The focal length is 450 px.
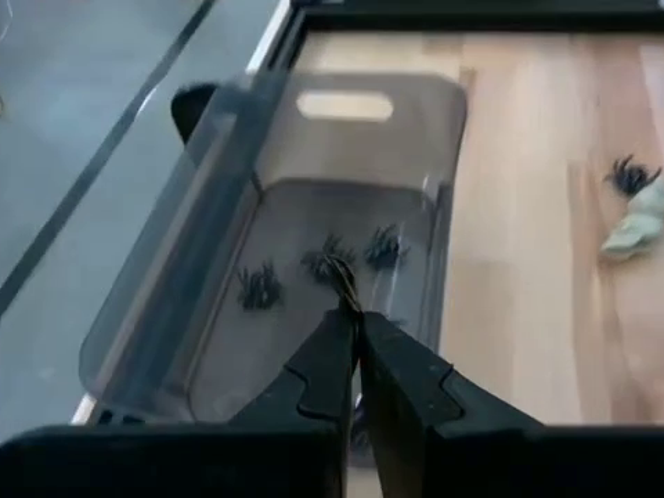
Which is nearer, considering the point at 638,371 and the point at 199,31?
the point at 638,371

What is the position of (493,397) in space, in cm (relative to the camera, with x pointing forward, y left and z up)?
(6.6, -2.4, -2.2)

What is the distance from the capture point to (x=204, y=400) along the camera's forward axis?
0.237 m

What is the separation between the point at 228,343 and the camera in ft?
0.831

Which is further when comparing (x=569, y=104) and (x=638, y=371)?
(x=569, y=104)

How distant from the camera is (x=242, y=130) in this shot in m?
0.312

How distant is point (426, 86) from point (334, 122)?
0.065m

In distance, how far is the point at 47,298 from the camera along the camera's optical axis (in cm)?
134.1

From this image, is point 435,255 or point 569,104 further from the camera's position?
point 569,104

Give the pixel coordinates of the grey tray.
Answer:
[180,282]

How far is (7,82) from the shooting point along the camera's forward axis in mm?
2037

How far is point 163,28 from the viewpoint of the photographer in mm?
2118

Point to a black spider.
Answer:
(323, 259)

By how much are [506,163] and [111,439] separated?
1.018 feet

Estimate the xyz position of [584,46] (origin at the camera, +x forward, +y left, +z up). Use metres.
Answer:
(0.360, -0.199, 0.160)

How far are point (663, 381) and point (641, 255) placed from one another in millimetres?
72

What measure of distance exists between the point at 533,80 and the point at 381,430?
0.341m

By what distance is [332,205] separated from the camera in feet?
0.981

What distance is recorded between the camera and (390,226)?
285 millimetres
